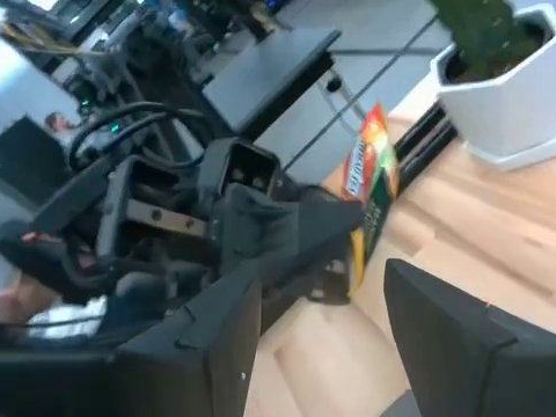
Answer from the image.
Say which is more distant from the camera: the surface at (499, 240) or the surface at (307, 317).
A: the surface at (307, 317)
B: the surface at (499, 240)
Answer: A
Say which is more distant from the camera: the surface at (326, 148) or the surface at (222, 218).
A: the surface at (326, 148)
B: the surface at (222, 218)
Answer: A
Say which is more distant from the camera: the surface at (231, 342) or the surface at (234, 77).
A: the surface at (231, 342)
B: the surface at (234, 77)
Answer: B
is the surface at (436, 326) further away than 0.19 m from cam
A: Yes
B: No
Answer: B
